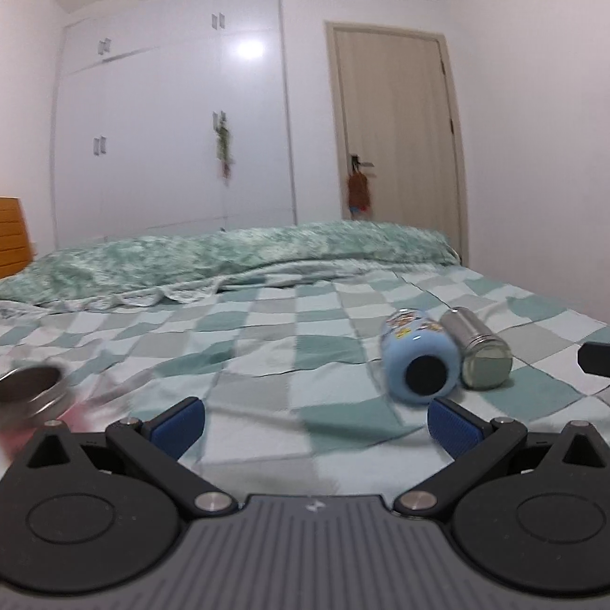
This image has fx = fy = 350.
3D distance between the light blue cup at pixel [417, 364] and the pink cup at pixel [27, 404]	0.331 metres
the light blue cup at pixel [417, 364] measured width	0.084 metres
larger camera distance the steel cup at pixel [480, 350] or the pink cup at pixel [27, 404]	the steel cup
